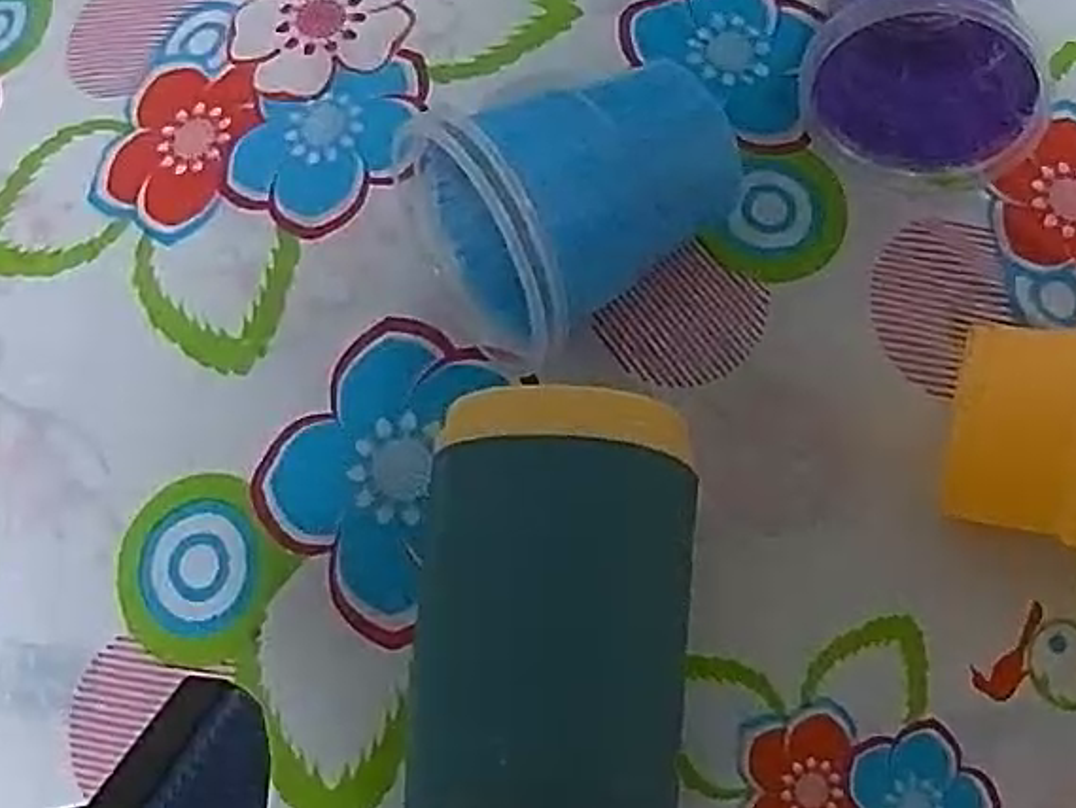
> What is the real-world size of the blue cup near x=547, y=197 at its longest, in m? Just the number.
0.100
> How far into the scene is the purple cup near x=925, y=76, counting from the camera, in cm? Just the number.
37.0
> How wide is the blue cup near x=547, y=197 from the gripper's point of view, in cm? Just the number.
6.1
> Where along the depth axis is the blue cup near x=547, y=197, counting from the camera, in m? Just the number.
0.296
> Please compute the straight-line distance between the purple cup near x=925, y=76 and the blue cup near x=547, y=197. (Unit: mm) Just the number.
145
